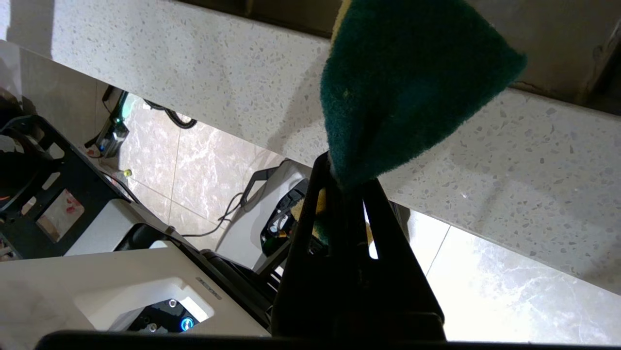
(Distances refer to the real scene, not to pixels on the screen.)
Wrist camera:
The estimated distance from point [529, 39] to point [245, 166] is 1.15 m.
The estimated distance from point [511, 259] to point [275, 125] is 1.07 m.
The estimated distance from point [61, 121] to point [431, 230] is 1.98 m.
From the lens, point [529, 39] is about 0.35 m away.
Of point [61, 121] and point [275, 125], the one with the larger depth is point [61, 121].
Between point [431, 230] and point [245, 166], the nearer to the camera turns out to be point [431, 230].
